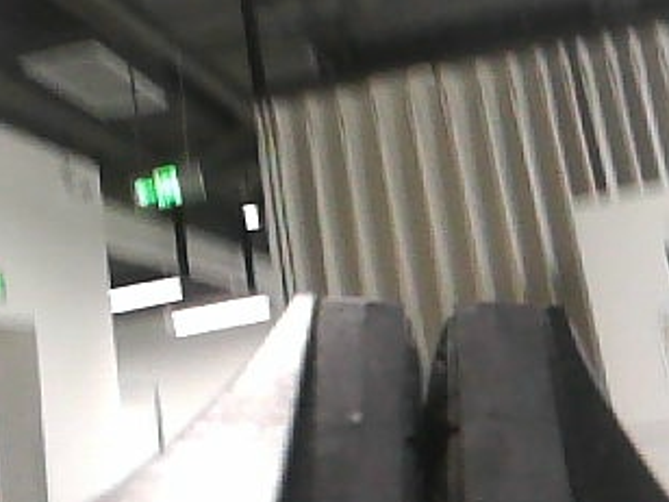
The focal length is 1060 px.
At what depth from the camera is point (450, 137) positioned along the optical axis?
3.92 meters

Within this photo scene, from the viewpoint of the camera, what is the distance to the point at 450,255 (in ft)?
12.68

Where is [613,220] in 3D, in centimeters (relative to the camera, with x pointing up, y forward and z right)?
(8.7, 310.7, 82.6)

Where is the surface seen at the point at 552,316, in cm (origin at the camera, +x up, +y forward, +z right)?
(-0.7, 11.1, 2.3)

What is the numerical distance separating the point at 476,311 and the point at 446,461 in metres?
0.03

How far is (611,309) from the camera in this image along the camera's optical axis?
3088 millimetres

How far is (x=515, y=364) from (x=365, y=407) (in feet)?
0.05

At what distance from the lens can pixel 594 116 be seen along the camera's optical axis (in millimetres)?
3784

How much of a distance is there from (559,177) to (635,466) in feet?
12.48

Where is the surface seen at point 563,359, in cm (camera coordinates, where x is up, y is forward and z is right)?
(-1.0, 10.3, 2.2)

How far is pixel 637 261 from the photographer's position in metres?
3.08

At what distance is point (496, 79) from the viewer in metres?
3.90

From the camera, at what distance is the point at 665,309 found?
3.05m

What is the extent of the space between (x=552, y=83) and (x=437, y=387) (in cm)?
387.1

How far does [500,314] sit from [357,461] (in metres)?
0.03

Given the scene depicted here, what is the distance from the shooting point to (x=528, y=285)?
3.79 m

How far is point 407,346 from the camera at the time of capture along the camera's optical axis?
10.8 cm
